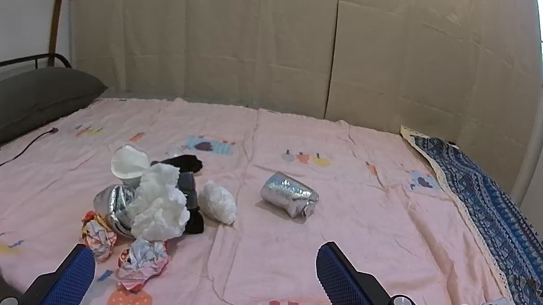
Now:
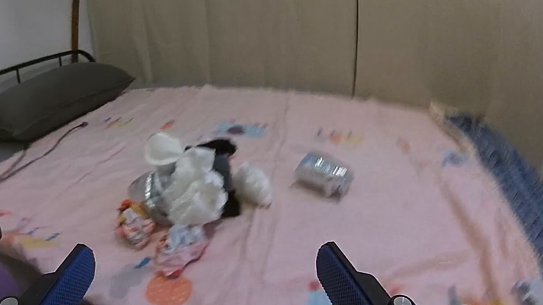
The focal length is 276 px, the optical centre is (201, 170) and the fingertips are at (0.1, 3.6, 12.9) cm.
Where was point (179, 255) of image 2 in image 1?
[140, 270]
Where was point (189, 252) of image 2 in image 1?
[150, 268]
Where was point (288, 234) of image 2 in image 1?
[250, 253]
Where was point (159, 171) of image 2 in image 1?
[124, 184]
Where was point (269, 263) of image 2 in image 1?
[230, 282]
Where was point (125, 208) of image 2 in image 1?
[89, 220]
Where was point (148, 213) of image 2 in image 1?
[111, 226]
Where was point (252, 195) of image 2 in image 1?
[216, 213]
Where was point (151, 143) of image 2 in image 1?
[118, 155]
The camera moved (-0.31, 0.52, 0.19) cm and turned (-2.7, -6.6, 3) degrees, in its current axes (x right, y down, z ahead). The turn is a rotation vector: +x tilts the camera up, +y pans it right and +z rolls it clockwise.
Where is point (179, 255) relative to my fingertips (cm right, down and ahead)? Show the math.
Same point in image 1: (140, 270)
Lens distortion: small
Corrected for the turn = (140, 270) rotated by (2.7, 6.6, -3) degrees = (178, 256)
Shift in x = 178 − 179 = -1 px, too small to triangulate
Depth by eye ≈ 27.6 cm
Right of the camera ≈ -2.3 cm
Down from the camera ≈ 8.8 cm
Offset = (right, down, depth) − fingertips = (-2.3, 8.8, 27.6) − (0.1, 3.6, 12.9) = (-2.4, 5.2, 14.7) cm
If I closed now, would that point be between the fingertips? no
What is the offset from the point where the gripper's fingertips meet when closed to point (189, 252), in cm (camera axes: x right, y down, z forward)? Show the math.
Same point in image 1: (150, 268)
Lens distortion: small
Corrected for the turn = (150, 268) rotated by (2.7, 6.6, -3) degrees = (188, 254)
Shift in y = 254 − 252 = 2 px, too small to triangulate
Depth by eye ≈ 28.4 cm
Right of the camera ≈ -1.3 cm
Down from the camera ≈ 8.8 cm
Offset = (right, down, depth) − fingertips = (-1.3, 8.8, 28.4) − (0.1, 3.6, 12.9) = (-1.4, 5.2, 15.5) cm
If I closed now, would that point be between the fingertips? no
